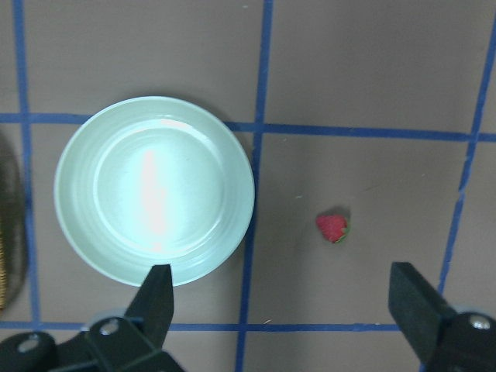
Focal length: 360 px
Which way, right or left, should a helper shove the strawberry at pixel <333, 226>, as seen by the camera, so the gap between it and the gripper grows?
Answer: Right.
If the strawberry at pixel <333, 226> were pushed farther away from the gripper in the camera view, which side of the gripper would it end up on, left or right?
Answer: Right.
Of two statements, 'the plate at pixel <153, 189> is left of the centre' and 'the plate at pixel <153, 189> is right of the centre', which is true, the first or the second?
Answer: The first.
